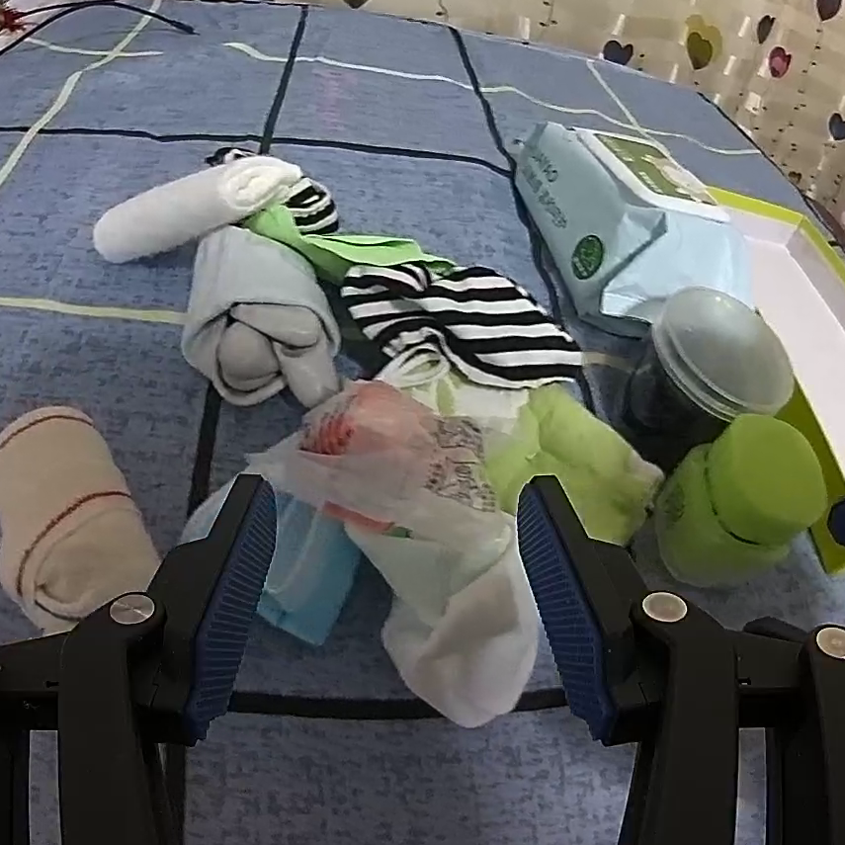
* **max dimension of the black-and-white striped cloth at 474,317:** 0.096 m.
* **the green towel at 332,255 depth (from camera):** 0.249 m.
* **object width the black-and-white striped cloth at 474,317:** 0.038 m.
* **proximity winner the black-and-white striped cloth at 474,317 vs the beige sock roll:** The beige sock roll.
